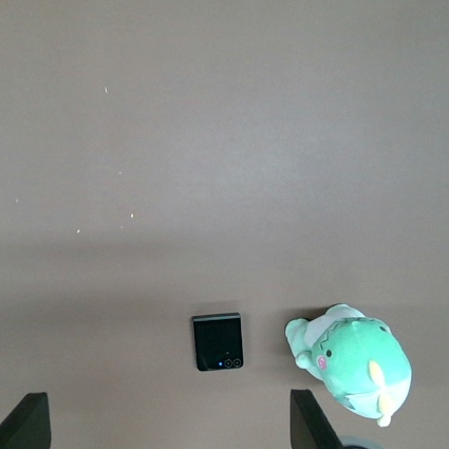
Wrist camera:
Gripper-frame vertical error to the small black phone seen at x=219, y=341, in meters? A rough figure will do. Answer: 0.13 m down
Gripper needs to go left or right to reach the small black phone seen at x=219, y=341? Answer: Right
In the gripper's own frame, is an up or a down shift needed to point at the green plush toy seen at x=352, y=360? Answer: Down
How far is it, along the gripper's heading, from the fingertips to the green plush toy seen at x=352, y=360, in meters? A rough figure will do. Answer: Roughly 0.27 m
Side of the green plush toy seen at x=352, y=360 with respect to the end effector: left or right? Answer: Right
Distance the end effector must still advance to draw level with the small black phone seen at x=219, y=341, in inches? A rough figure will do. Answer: Roughly 17 in
